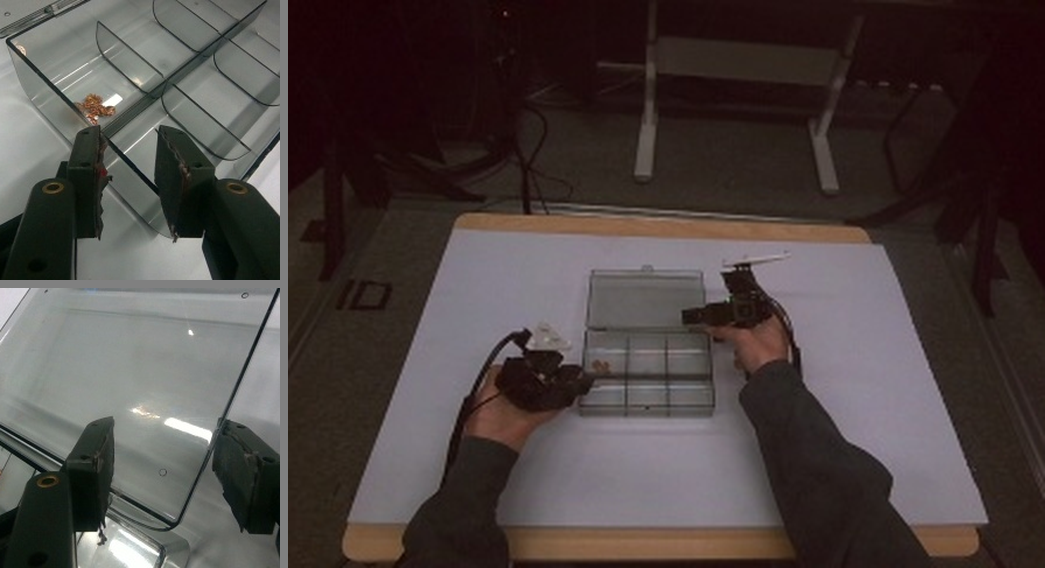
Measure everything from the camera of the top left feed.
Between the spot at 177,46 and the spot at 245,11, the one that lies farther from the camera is the spot at 245,11.
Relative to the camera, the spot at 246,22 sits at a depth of 0.202m.
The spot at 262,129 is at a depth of 0.183m.
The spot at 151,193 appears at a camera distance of 0.089m.
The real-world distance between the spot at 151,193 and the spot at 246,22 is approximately 0.173m.
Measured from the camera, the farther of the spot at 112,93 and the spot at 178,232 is the spot at 112,93.
